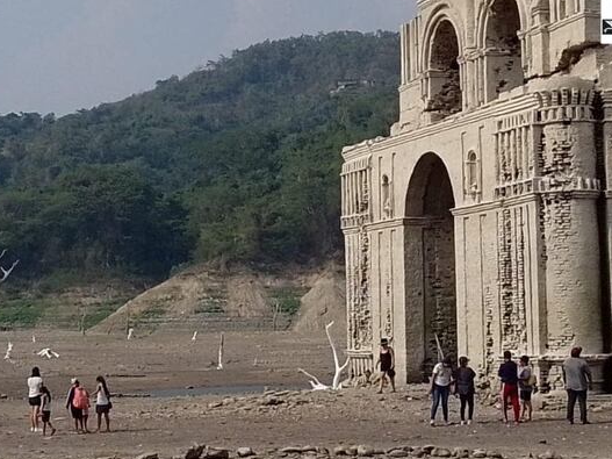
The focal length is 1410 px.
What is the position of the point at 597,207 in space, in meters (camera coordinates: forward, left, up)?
(29.91, -6.20, 0.47)

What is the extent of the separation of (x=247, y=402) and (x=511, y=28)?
1157 centimetres

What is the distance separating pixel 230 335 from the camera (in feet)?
237

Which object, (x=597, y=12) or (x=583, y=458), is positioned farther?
(x=597, y=12)

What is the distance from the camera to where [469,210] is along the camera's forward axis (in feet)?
107

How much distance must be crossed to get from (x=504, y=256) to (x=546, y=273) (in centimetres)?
147

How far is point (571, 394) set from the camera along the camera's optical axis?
25456 millimetres

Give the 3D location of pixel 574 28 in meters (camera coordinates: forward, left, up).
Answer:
(31.46, -5.99, 4.48)

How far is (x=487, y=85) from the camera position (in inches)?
1388

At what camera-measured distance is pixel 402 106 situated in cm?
3971

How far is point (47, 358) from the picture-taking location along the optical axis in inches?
2272

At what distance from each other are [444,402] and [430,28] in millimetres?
14930

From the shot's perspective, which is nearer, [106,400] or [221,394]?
[106,400]

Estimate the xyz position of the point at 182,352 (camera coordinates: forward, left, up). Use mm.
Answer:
(62455, 5442, -5445)

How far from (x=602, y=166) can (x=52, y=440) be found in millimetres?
12971

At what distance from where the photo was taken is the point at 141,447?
2300 centimetres

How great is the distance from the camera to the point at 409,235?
36.5 meters

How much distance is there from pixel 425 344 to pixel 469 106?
6.19m

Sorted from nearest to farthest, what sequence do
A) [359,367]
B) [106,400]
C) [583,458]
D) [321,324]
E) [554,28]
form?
[583,458] < [106,400] < [554,28] < [359,367] < [321,324]

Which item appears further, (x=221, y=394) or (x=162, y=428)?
(x=221, y=394)

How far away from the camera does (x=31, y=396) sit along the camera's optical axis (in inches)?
1045

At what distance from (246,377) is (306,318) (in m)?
25.6

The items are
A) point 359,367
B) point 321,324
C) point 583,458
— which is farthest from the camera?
point 321,324
